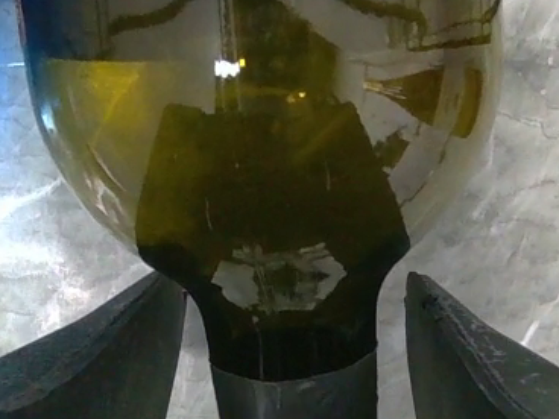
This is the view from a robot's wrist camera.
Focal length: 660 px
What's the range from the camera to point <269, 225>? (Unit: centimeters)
Close to 9.6 cm.
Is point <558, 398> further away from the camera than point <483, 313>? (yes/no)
No.
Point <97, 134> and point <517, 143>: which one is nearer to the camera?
Should be point <97, 134>.
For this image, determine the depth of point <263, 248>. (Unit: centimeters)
Approximately 9.7 cm.
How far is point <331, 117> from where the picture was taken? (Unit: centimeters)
It's about 9.2 cm away.
